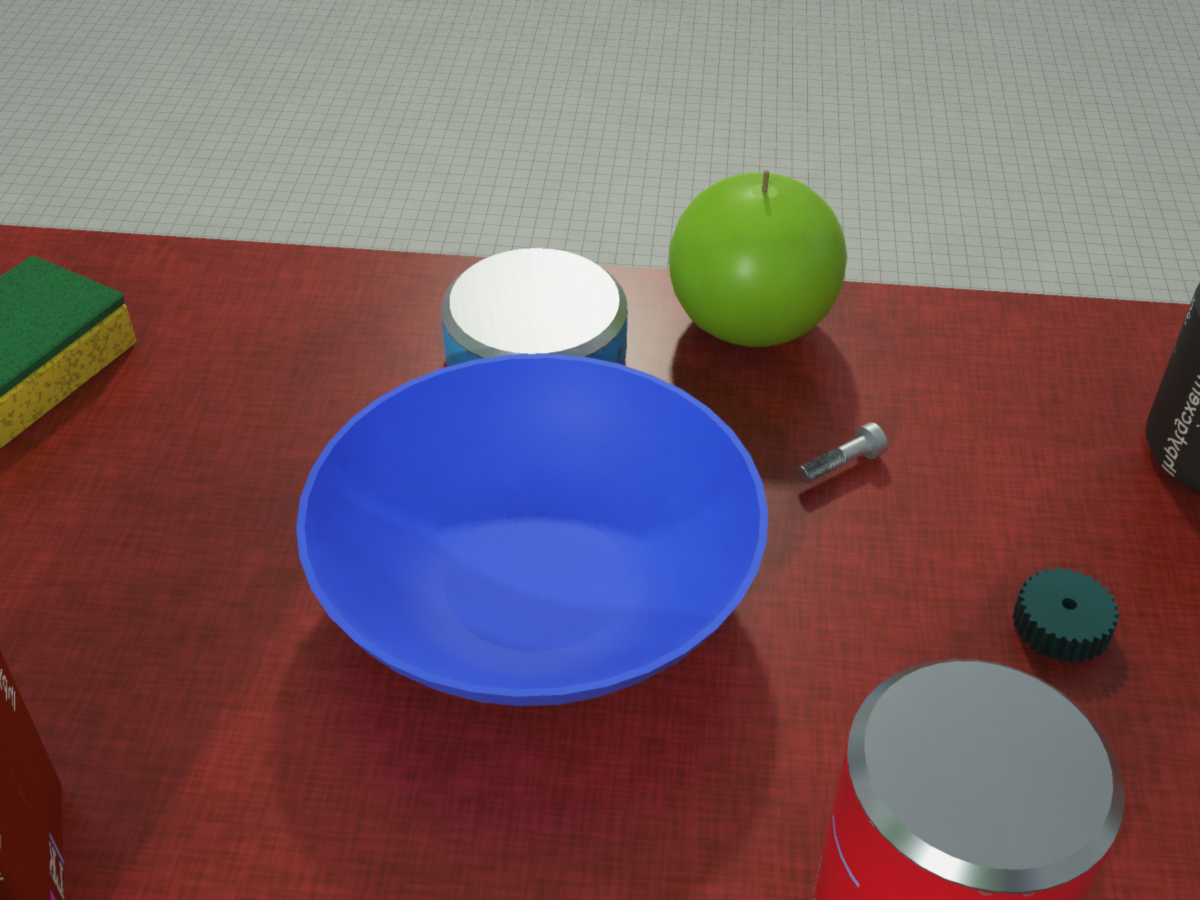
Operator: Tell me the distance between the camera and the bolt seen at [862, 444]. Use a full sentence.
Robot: Looking through the camera, the bolt seen at [862, 444] is about 61.7cm away.
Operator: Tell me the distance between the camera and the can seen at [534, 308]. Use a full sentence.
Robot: Looking through the camera, the can seen at [534, 308] is about 64.4cm away.
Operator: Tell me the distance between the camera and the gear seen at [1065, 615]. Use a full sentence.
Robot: Looking through the camera, the gear seen at [1065, 615] is about 54.6cm away.
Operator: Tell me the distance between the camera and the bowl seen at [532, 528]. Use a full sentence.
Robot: Looking through the camera, the bowl seen at [532, 528] is about 58.9cm away.
